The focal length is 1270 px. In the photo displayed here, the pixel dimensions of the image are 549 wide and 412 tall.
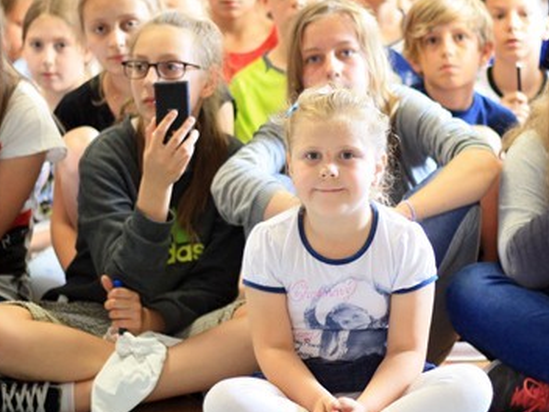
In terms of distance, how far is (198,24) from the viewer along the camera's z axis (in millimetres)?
2588

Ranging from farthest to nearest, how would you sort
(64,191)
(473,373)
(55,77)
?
(55,77) > (64,191) > (473,373)

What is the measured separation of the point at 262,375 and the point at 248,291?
204 millimetres

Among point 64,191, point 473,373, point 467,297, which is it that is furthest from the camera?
point 64,191

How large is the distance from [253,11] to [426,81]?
0.90m

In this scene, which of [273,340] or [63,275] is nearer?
[273,340]

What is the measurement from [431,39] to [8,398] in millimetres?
1317

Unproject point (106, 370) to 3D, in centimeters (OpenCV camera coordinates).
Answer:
(-31, 30, 237)

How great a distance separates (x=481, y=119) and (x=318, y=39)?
617 millimetres

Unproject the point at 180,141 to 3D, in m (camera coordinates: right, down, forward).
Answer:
(-0.17, -0.12, 2.29)

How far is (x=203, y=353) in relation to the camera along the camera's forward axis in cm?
238

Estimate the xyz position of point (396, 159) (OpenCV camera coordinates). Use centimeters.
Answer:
(25, -10, 262)

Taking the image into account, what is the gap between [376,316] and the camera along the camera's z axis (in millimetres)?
2065

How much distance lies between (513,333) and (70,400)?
0.82m

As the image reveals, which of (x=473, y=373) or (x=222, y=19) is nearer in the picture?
(x=473, y=373)

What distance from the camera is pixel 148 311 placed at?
95.1 inches

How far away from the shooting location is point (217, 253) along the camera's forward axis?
2529 mm

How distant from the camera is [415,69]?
314 centimetres

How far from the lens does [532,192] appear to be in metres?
2.35

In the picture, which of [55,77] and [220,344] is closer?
[220,344]

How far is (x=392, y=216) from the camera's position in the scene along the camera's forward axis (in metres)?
2.07

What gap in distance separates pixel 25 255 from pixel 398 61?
113cm

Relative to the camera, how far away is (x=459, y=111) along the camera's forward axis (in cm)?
298
